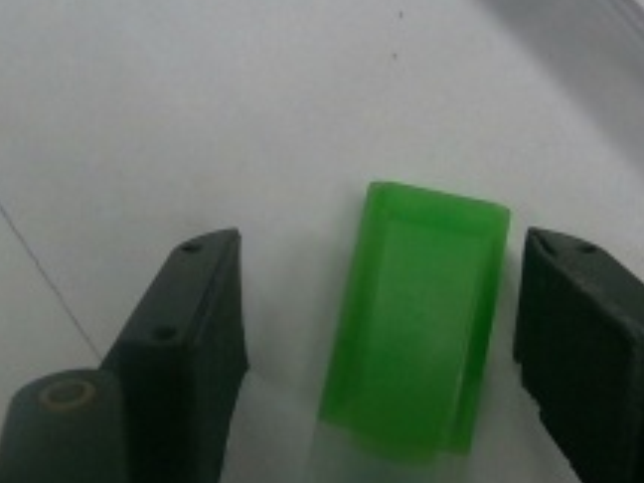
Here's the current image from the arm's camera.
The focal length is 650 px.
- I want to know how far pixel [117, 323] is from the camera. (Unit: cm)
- Roughly 11.6 cm from the viewpoint.
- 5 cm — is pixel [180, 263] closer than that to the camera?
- No.
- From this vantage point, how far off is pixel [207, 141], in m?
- It's 0.121 m away.
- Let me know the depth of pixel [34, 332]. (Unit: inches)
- Its depth is about 4.6 in.
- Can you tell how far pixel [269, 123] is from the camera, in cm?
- Around 12.1 cm.
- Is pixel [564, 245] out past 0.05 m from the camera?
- Yes.
